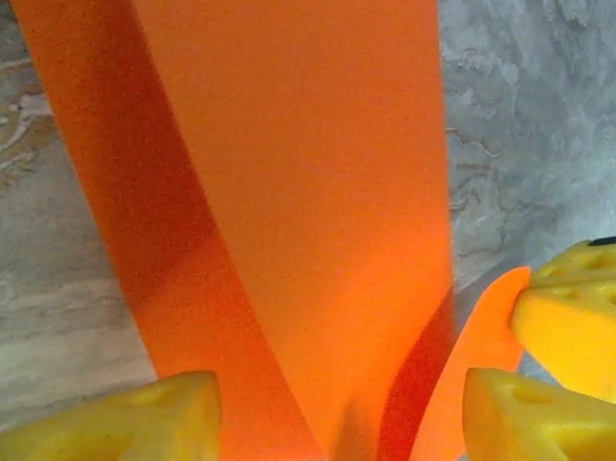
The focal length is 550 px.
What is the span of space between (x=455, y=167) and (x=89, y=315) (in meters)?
0.11

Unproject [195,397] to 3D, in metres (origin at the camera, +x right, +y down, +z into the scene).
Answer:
(-0.016, 0.024, 0.082)

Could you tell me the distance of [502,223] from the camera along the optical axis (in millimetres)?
196

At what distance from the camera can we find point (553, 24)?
188 mm

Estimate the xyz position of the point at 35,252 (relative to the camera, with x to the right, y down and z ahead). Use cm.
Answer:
(-4.0, 0.3, 8.2)

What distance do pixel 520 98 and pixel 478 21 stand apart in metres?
0.04

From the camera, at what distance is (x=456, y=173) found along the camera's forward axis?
0.537 feet

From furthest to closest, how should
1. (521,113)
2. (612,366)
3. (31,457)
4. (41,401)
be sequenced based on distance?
(521,113) → (612,366) → (41,401) → (31,457)

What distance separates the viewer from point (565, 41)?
7.80 inches

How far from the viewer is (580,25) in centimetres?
20.6

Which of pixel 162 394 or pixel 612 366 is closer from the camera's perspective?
pixel 162 394

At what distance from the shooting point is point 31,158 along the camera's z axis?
78mm

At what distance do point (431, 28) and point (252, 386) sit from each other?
92 mm

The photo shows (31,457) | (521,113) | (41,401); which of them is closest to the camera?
(31,457)

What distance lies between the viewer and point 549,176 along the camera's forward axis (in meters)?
0.22

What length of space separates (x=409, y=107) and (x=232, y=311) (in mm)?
63

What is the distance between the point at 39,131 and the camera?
7.7 centimetres

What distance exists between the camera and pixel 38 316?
3.33 inches

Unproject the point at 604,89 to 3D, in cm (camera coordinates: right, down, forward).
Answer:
(13.7, -6.5, 24.2)

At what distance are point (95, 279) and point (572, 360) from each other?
0.13m

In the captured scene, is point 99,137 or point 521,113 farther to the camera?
point 521,113

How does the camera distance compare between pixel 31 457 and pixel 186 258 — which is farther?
pixel 186 258

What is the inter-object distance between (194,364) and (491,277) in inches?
5.14
